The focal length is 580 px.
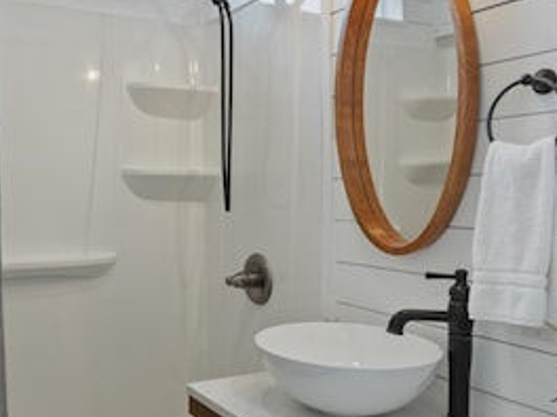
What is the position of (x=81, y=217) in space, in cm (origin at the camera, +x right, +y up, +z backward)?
(-73, -3, -205)

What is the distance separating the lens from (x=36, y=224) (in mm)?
1970

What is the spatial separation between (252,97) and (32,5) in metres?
0.83

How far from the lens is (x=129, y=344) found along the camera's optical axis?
2184 mm

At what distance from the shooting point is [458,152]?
1316 mm

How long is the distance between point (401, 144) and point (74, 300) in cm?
128

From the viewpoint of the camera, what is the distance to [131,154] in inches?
84.7

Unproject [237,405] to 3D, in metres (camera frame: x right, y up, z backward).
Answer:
(-0.10, -0.43, -1.30)

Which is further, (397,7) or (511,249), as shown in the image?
(397,7)

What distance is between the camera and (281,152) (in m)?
1.89

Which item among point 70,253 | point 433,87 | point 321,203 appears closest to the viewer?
point 433,87

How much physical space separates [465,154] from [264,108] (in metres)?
0.81

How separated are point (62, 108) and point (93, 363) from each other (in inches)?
37.3

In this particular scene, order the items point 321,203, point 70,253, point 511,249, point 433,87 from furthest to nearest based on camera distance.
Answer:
point 70,253 > point 321,203 > point 433,87 > point 511,249

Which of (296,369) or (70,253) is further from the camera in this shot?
(70,253)

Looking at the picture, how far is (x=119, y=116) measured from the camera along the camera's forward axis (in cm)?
211

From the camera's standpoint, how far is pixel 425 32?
56.1 inches

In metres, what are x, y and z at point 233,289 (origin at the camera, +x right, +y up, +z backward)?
(-0.18, -0.30, -2.16)

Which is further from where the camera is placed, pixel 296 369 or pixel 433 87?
pixel 433 87

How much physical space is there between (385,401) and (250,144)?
1.09 meters

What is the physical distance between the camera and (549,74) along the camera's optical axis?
1.18 metres

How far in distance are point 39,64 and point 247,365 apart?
50.9 inches

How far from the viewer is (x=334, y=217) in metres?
1.70
